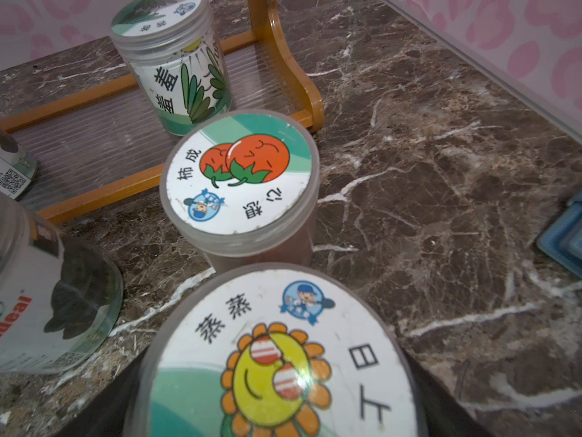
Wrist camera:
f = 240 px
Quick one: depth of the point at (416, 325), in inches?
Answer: About 6.6 in from the camera.
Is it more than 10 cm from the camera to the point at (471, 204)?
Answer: Yes
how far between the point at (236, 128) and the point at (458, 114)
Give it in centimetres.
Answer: Around 23.6 cm.
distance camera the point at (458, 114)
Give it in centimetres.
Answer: Depth: 26.1 cm.
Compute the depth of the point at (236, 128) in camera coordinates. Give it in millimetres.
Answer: 141 mm or so.
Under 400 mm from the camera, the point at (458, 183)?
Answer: Yes
